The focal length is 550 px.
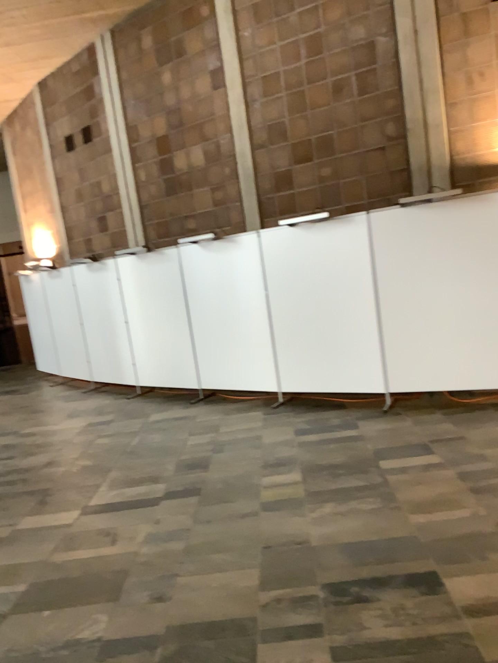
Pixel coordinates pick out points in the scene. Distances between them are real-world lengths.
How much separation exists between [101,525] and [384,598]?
6.52 ft

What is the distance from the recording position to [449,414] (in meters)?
4.96

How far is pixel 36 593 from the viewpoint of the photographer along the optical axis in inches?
119

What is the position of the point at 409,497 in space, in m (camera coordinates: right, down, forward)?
(1.04, 1.11, 3.51)

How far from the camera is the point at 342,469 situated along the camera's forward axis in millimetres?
4082

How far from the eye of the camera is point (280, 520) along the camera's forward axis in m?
3.43

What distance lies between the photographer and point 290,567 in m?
2.91

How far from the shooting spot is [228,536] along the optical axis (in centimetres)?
332

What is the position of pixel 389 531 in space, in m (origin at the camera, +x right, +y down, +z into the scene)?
(0.81, 1.19, 3.15)

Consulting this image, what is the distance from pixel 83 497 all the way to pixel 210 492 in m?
1.03

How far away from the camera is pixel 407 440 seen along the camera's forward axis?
4.47 metres

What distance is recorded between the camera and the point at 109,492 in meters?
4.25

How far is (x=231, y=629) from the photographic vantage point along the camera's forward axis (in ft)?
8.17

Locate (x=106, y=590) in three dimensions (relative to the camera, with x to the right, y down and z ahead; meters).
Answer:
(-0.76, 1.43, 2.94)
